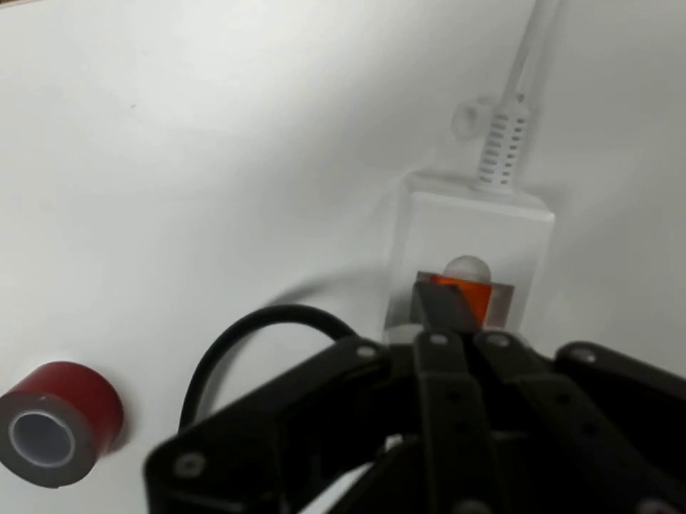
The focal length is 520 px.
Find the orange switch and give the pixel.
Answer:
(476, 296)

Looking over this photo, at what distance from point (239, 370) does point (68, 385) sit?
75 mm

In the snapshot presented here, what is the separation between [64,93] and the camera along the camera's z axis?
20.8 centimetres

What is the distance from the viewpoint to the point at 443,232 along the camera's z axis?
0.187 m

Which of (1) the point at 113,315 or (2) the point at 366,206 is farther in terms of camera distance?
(1) the point at 113,315

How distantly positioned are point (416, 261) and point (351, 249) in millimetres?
36

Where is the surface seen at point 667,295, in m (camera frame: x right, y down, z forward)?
(0.132, 0.016, 0.214)

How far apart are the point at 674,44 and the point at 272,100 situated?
14.6 centimetres

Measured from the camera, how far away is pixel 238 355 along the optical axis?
237 mm

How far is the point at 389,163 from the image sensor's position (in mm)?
206

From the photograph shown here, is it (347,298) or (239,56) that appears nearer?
(239,56)

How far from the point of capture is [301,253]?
22.0cm

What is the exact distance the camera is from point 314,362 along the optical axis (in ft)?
0.382

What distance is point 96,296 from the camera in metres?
0.234

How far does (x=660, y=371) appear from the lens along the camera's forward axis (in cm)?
11.5

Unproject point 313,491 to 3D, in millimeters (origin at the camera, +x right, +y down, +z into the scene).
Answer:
(-6, 48, 106)

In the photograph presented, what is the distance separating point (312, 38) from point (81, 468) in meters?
0.209

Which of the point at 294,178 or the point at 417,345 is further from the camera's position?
the point at 294,178
